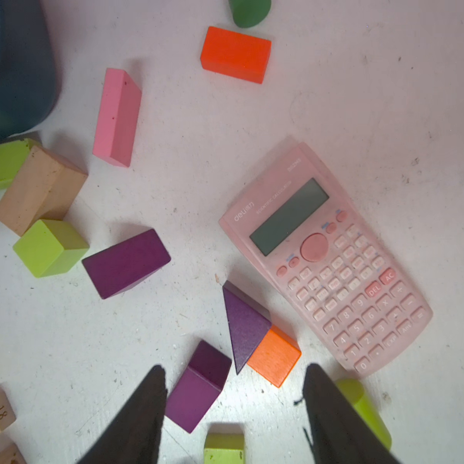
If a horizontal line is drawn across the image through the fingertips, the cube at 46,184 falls above it.
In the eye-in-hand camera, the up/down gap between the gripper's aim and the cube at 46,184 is 3 cm up.
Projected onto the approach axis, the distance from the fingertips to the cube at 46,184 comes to 12 cm.
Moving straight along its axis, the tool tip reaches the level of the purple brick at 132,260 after 10 cm.
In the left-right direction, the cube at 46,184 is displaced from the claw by 14 cm to the left.
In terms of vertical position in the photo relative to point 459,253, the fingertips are further down.
